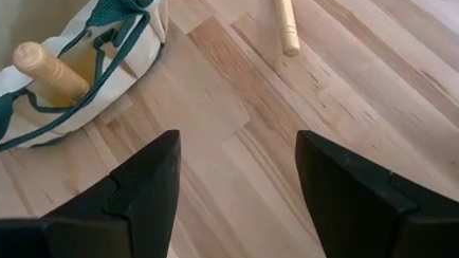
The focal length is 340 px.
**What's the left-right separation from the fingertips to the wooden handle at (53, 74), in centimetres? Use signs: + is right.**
-9.9

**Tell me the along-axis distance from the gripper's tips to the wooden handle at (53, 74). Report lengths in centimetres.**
8.5

